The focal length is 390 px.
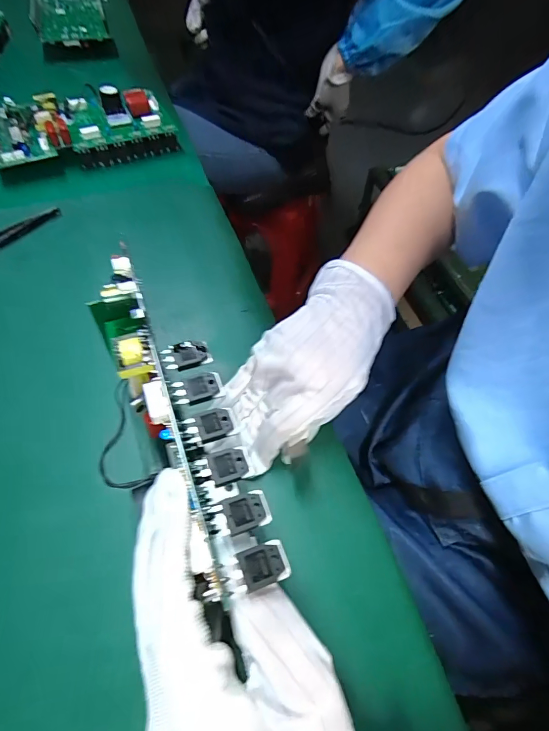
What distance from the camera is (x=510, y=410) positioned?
0.949 feet

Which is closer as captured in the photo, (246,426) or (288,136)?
(246,426)

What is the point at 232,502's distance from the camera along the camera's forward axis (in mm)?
171

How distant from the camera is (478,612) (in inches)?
12.44

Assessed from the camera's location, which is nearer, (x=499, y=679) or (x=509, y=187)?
(x=509, y=187)

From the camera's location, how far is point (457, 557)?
0.34m

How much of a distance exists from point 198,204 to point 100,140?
153 millimetres

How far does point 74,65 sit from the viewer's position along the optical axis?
27.62 inches

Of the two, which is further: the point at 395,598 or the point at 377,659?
the point at 395,598

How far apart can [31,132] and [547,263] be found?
0.58 m

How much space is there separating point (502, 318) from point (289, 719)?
0.27m

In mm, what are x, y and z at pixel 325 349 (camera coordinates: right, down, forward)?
(35, -10, 273)

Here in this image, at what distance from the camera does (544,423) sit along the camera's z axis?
0.881 ft

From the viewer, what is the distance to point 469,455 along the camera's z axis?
0.30 meters

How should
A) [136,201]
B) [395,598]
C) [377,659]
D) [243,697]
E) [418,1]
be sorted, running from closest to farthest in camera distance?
[243,697]
[377,659]
[395,598]
[136,201]
[418,1]

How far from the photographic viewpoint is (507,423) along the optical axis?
0.29m

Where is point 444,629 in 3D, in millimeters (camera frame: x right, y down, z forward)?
(147, 230, 332)

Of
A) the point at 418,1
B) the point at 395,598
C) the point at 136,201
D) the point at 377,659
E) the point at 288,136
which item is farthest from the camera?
the point at 288,136

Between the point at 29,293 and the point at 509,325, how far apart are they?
0.42 m

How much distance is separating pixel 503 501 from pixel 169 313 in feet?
1.05

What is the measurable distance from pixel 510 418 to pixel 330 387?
137mm

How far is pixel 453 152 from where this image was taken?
0.35 m

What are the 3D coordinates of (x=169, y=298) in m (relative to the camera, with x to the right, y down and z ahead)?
(-0.106, -0.067, 0.398)
